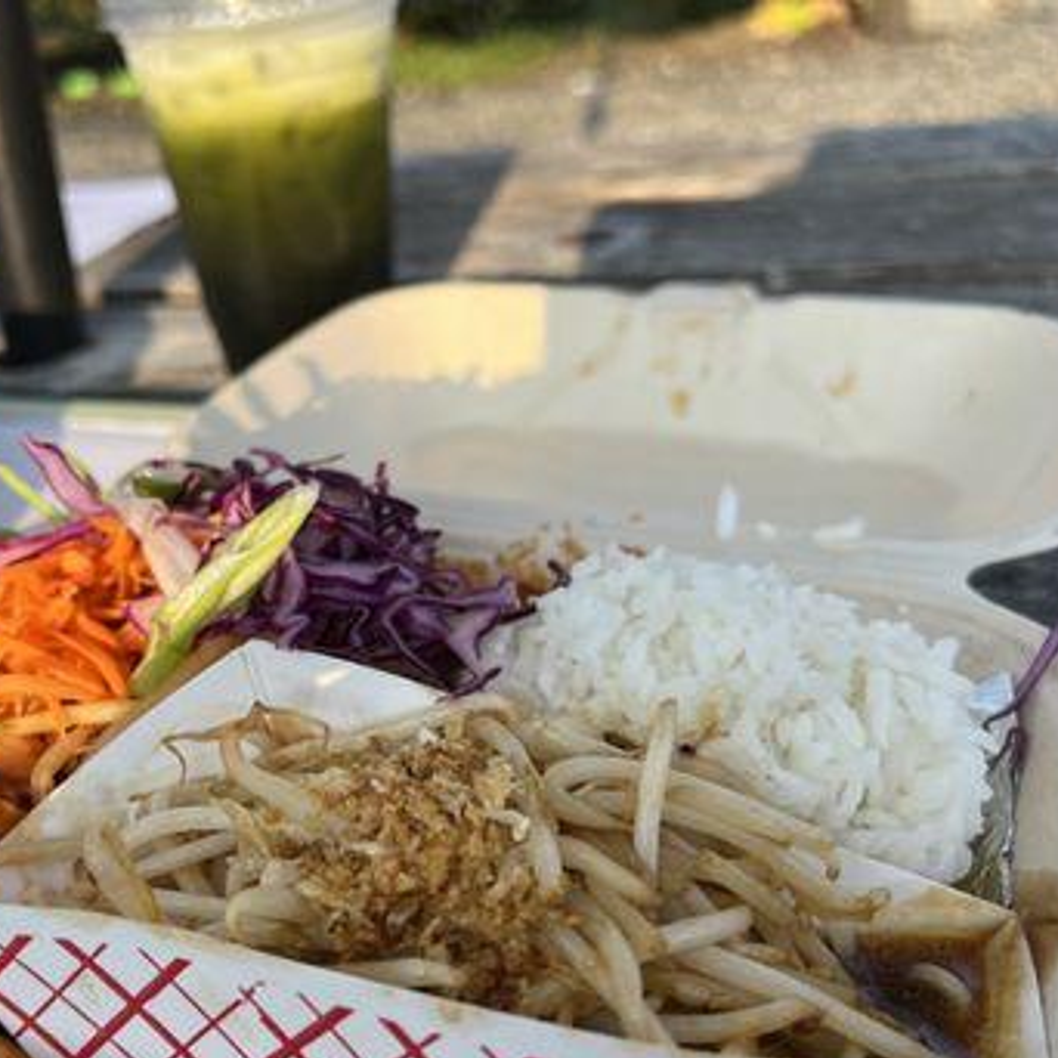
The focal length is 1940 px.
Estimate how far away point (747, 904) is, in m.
0.305
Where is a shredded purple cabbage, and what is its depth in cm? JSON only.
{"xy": [354, 573], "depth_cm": 38.4}
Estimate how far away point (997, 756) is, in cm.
33.1
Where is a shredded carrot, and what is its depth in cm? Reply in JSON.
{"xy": [26, 638], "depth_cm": 36.3}
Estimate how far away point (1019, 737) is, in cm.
33.2
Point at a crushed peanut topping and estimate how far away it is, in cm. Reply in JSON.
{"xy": [425, 861], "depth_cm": 29.0}
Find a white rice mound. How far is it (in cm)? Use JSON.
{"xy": [771, 697], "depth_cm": 34.2}
